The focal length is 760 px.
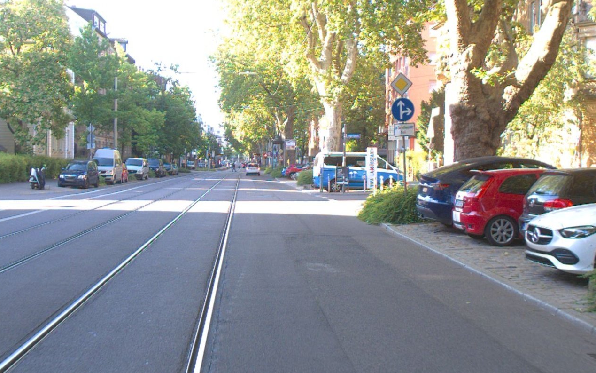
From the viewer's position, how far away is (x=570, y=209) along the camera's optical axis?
34.3 ft

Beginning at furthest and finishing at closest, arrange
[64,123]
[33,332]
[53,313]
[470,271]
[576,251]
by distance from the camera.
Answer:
[64,123], [470,271], [576,251], [53,313], [33,332]

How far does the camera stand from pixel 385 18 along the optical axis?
53564 mm

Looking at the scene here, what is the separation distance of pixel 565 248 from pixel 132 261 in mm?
6303

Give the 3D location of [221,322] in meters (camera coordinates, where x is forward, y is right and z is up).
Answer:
(7.31, -0.73, -1.25)

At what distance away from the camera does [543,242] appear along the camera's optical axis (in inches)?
408

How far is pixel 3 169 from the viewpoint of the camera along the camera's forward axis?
1699 inches

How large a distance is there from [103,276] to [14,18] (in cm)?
4461

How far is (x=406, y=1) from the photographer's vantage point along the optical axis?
5243cm

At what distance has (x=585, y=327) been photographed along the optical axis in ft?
25.9

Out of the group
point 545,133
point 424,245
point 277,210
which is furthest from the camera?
point 545,133

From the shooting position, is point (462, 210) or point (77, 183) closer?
point (462, 210)

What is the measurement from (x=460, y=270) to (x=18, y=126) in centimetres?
4304

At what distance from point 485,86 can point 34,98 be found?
3698 cm

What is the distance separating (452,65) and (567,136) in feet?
67.0

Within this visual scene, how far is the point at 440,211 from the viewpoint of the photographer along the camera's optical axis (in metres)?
16.9

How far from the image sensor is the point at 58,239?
14.8 m

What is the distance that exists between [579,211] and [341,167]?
2891 centimetres

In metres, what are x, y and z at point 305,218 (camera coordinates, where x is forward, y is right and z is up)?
(20.59, 0.19, -0.81)

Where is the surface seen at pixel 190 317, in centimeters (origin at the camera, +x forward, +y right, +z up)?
(757, -107, -124)

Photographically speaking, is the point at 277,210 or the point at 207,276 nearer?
the point at 207,276

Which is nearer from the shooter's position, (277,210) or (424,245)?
(424,245)

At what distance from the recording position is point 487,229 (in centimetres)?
1478
